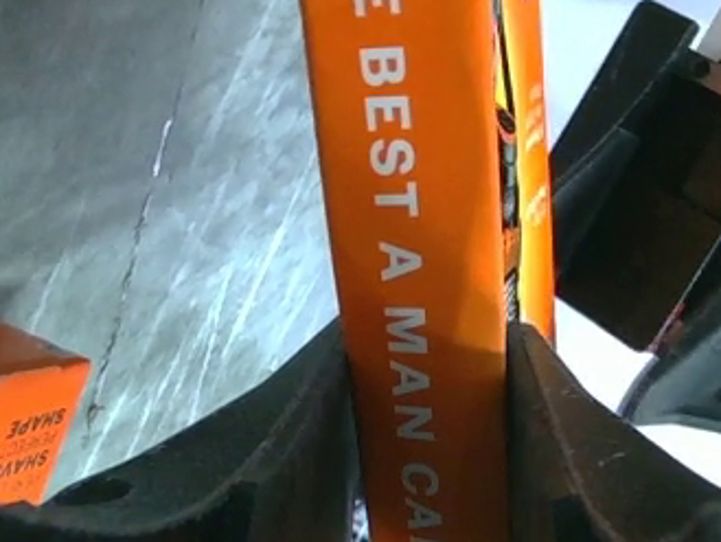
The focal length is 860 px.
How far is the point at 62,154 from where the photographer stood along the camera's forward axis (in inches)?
8.08

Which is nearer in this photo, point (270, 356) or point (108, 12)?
point (108, 12)

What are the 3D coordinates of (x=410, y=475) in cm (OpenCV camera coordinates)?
(0.8, 3.0, 12.8)

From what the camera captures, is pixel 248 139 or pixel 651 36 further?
pixel 248 139

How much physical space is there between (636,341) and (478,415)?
0.163 metres

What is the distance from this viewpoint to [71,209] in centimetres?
21.8

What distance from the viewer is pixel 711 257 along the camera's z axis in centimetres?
25.6

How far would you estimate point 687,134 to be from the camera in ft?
0.865

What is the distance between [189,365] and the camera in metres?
0.337

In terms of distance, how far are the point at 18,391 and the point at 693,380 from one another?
0.155m

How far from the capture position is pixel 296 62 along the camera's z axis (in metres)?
0.317

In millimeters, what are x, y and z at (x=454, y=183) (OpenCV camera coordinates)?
(12, -11, 111)

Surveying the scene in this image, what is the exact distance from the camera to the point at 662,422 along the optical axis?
0.210 m

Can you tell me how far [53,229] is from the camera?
215mm

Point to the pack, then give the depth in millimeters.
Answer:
(419, 145), 110 millimeters

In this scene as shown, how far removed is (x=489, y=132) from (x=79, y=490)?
0.062m

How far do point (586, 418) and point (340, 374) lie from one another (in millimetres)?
36
